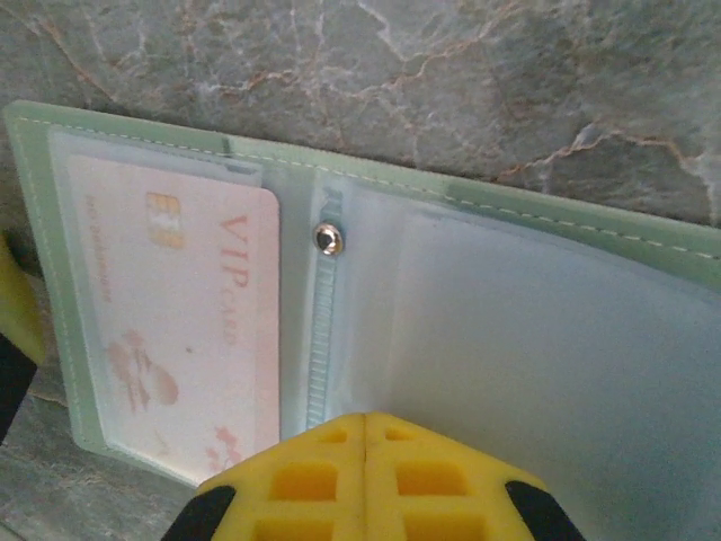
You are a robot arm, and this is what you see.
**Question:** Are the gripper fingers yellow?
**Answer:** Yes, the gripper fingers are yellow.

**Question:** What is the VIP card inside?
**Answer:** The VIP card is in a clear plastic sleeve of the green card holder.

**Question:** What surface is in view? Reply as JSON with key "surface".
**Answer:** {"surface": "grey-green veined marble-look stone"}

**Question:** how far away is the surface at x=88, y=21 from the camera in this shot
Measure in mm. Write numbers in words.
**Answer:** Ninety-four millimetres.

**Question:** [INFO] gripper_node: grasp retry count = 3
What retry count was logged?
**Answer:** The logged grasp retry count is 3.

**Question:** Depth to the pink VIP credit card at pixel x=180, y=327, please. Measure in mm. Write numbers in words.
**Answer:** One hundred fourteen millimetres.

**Question:** Is the card holder at pixel x=541, y=338 more than 40 millimetres from where the picture was taken? (yes/no)
**Answer:** Yes.

